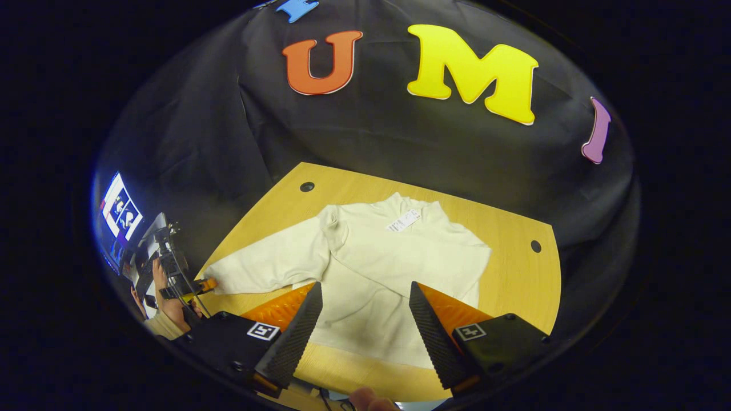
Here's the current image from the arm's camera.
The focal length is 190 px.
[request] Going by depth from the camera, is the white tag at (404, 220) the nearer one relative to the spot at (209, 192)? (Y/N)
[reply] Y
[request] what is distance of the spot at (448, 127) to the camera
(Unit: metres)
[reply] about 0.45 metres
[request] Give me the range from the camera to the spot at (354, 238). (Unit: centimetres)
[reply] about 48 centimetres
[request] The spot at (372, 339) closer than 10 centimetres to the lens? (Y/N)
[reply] N
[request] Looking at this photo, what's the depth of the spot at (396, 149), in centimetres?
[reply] about 58 centimetres
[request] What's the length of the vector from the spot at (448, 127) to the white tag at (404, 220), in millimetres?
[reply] about 340 millimetres
